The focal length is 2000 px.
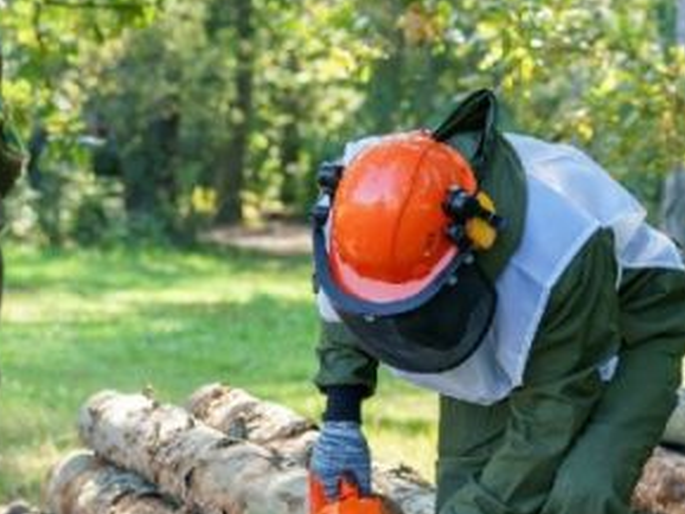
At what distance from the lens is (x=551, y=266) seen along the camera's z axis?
460cm

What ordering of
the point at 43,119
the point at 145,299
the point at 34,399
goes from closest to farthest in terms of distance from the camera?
the point at 43,119 → the point at 34,399 → the point at 145,299

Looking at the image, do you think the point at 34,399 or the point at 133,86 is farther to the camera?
the point at 133,86

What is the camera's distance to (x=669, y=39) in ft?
95.8

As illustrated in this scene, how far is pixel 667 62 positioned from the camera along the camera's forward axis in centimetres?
1149

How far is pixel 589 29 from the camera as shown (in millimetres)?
11952

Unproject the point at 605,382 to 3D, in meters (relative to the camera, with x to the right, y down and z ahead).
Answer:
(0.64, 0.31, 4.90)

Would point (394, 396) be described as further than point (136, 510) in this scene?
Yes

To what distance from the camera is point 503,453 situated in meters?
4.68

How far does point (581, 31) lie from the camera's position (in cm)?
1182

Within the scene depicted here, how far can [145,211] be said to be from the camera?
3157 centimetres

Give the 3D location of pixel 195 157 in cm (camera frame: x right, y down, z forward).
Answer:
(-235, -159, 3195)

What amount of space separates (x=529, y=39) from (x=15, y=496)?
3.76 m

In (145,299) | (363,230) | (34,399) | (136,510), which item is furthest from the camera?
(145,299)

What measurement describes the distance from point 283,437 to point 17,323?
11.9 metres

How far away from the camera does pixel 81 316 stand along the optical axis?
20.4 metres

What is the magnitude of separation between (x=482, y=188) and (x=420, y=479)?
2570 millimetres

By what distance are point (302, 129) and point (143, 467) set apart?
81.3ft

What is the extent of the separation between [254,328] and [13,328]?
7.76 feet

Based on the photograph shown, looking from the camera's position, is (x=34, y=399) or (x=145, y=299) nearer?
(x=34, y=399)

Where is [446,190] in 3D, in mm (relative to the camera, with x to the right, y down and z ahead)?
(233, -148, 4525)

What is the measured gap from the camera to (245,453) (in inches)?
275

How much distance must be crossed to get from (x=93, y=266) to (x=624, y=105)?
1697 cm
